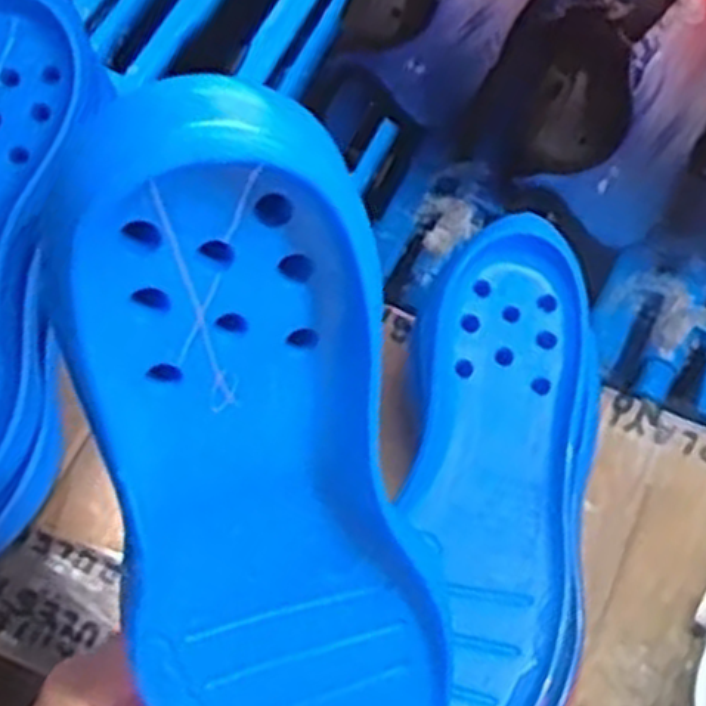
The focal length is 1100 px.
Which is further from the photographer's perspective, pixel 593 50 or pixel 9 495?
pixel 593 50

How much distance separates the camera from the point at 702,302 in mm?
618

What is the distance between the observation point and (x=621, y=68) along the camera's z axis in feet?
2.042

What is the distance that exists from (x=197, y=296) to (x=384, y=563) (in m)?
0.118

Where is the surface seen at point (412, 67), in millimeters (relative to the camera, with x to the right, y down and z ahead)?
(36, -172, 659)

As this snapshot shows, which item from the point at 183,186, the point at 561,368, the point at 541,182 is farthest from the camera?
the point at 541,182

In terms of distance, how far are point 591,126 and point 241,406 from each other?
0.391 m

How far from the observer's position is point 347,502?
0.322 m

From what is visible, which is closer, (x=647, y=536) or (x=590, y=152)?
(x=647, y=536)

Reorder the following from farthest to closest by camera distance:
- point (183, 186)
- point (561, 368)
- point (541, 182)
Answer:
point (541, 182), point (561, 368), point (183, 186)

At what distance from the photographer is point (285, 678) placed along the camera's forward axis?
0.357 meters

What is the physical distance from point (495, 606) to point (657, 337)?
0.697 ft

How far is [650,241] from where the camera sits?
649mm

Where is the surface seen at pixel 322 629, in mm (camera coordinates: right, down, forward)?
(-10, 89, 352)

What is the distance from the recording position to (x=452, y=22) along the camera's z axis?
2.198 feet

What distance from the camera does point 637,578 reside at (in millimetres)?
511

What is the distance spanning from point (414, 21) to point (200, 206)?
44.3 cm

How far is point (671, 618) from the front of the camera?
50.0 centimetres

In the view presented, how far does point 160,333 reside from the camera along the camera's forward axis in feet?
0.900

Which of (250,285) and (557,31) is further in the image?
(557,31)

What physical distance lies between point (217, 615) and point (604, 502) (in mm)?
254

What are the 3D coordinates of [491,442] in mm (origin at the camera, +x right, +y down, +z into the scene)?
(62, 40, 486)

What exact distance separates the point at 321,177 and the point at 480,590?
25.8cm
